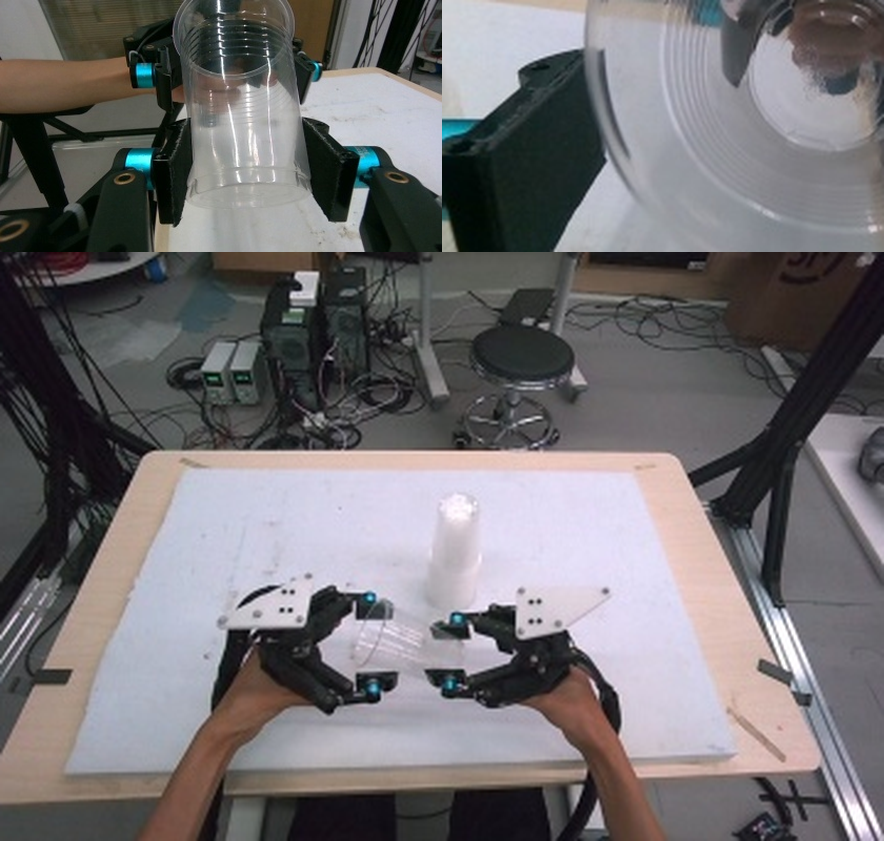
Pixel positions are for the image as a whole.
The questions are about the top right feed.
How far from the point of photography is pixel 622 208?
1.005ft

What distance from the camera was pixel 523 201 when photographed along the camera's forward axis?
0.268ft

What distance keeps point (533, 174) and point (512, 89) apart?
1.173 ft

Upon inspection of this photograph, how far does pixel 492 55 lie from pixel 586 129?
1.335ft

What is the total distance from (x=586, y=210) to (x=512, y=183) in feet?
0.756

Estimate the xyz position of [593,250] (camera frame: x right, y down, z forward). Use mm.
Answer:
(-35, 65, 279)

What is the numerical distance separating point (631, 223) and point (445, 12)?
39.1 centimetres

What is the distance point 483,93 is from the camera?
0.419 m

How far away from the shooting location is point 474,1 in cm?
60.3

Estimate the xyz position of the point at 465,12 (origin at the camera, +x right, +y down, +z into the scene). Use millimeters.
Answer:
(-211, -126, 569)

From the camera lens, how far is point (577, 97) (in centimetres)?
9.7

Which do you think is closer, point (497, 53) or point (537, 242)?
point (537, 242)

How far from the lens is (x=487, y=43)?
1.641 feet

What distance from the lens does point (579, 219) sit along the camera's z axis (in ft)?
0.980

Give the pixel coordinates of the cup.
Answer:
[853,39]

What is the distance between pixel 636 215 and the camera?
0.301 m
